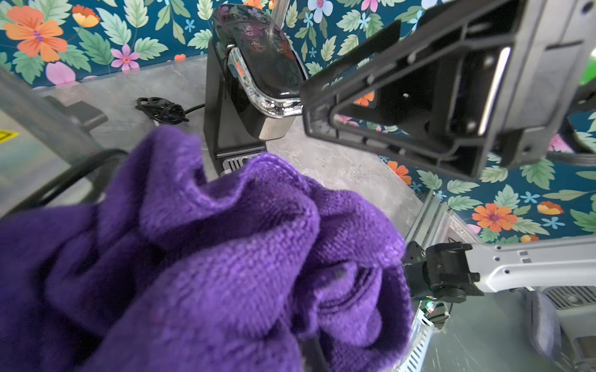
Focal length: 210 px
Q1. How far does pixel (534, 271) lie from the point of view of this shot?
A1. about 28.0 cm

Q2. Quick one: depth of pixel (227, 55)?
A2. about 27.8 cm

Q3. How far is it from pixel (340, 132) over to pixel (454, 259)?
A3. about 37.6 cm

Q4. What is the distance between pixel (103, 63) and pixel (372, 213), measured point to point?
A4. about 63.0 cm

